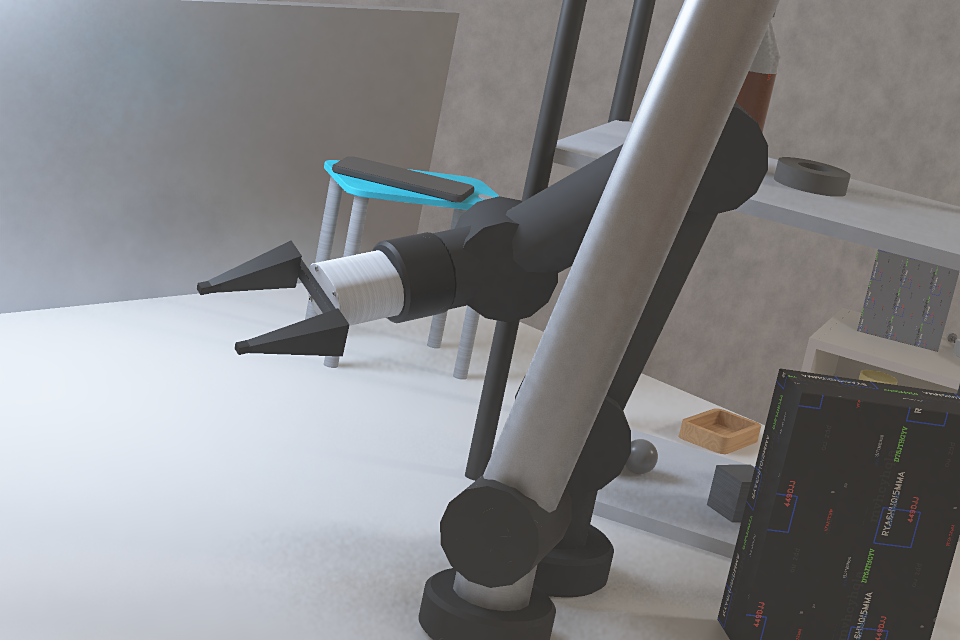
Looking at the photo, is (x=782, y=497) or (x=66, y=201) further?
(x=66, y=201)

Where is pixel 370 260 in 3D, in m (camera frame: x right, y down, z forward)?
(-0.095, -0.051, 1.752)

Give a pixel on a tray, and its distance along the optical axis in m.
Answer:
(719,431), 2.248 m

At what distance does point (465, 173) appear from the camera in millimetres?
4413

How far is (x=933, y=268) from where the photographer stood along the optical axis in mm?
3728

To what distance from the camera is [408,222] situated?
8.605ft

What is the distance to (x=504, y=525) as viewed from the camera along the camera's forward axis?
5.083 feet

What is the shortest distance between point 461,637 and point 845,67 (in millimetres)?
3358

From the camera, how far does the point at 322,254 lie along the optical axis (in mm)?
2272

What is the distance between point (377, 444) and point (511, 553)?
0.467 meters

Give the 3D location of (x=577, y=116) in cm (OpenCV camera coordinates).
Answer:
(21.5, -44.9, 447.5)

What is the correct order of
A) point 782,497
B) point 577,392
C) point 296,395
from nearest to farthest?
point 577,392 → point 782,497 → point 296,395

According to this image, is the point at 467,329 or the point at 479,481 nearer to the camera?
the point at 479,481

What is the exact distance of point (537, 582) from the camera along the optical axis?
1713mm

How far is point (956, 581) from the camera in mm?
1948

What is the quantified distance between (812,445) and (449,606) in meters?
0.323

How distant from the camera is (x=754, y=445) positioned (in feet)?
7.329

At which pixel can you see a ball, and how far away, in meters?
(642, 457), 2.003 meters

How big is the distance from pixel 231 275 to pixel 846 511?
0.551 m
